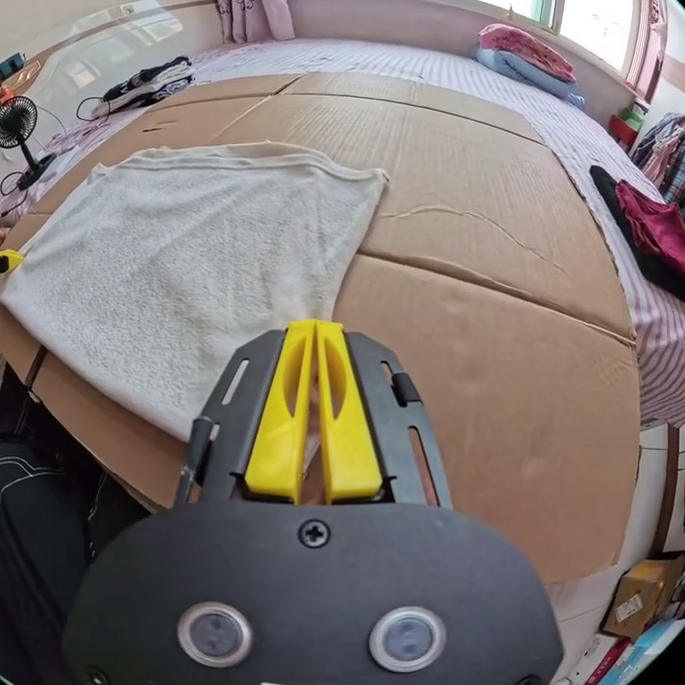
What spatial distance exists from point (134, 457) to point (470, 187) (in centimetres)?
62.9

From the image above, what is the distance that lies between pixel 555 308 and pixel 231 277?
1.416ft

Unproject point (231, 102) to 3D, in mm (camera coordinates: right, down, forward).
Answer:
(-352, -796, 631)

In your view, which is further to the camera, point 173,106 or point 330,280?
point 173,106

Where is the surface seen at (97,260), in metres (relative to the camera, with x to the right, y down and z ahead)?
(-0.391, -0.128, 0.309)

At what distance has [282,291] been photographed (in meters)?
0.286

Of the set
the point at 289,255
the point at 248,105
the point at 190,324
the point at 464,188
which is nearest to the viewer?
the point at 190,324

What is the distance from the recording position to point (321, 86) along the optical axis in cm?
67.1

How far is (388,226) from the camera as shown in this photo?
1.164ft

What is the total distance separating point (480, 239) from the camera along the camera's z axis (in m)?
0.354

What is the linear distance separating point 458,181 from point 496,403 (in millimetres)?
389

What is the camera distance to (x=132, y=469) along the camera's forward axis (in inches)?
8.41

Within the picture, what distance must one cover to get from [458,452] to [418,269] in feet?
0.706

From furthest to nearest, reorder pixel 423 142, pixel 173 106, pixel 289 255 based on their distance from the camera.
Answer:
pixel 173 106 → pixel 423 142 → pixel 289 255

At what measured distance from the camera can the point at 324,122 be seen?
0.515 meters

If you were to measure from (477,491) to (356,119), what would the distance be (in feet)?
2.464

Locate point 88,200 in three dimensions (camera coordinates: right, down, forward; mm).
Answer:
(-557, -313, 378)

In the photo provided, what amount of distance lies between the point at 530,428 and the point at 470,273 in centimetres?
20.1

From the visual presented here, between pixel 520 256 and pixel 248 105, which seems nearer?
pixel 520 256

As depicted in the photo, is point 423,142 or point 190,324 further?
point 423,142

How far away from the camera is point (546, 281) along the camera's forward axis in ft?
1.075

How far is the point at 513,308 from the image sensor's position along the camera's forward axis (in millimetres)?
308

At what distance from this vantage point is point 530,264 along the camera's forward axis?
34.0 cm
